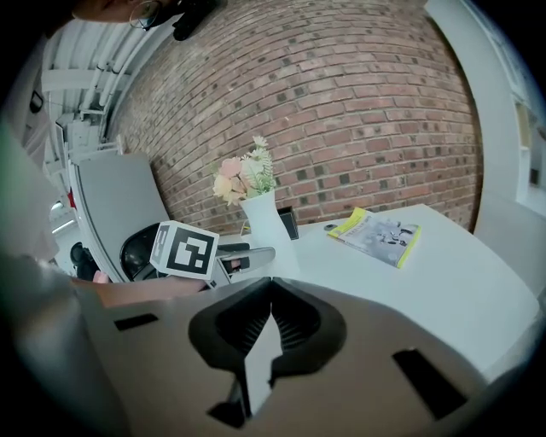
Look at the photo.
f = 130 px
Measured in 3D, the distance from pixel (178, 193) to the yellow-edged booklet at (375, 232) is 109.4 centimeters.
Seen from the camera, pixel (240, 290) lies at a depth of 8.0 centimeters.
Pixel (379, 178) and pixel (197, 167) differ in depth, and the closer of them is pixel (379, 178).
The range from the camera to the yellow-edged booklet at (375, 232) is 34.7 centimeters.
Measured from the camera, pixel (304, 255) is 39.8 centimeters away.
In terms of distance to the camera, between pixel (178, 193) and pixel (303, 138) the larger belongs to pixel (178, 193).
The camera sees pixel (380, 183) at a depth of 45.9 centimeters.
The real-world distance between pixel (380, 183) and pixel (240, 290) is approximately 64.4 centimeters.
